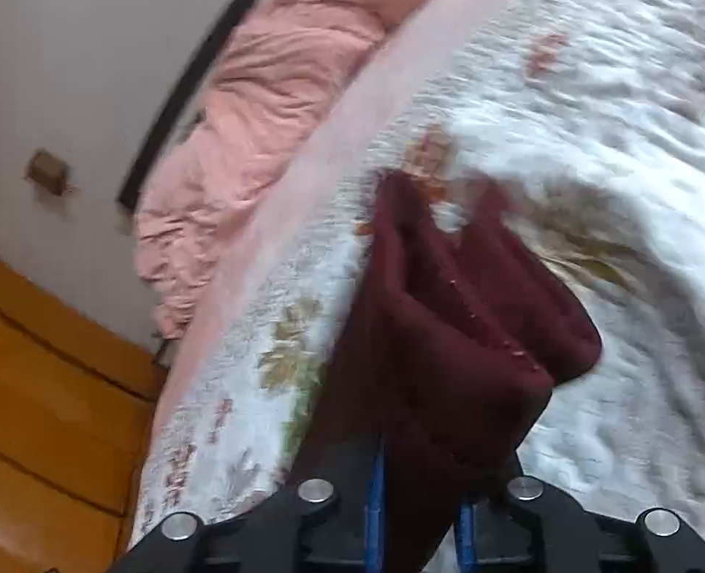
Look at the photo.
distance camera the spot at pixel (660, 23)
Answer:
~0.211 m
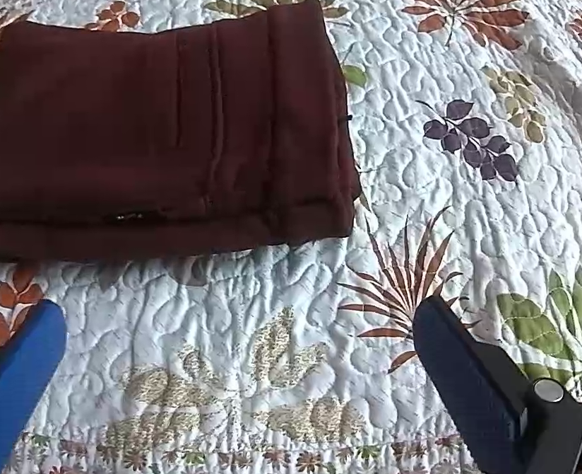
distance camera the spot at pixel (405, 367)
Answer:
~0.253 m
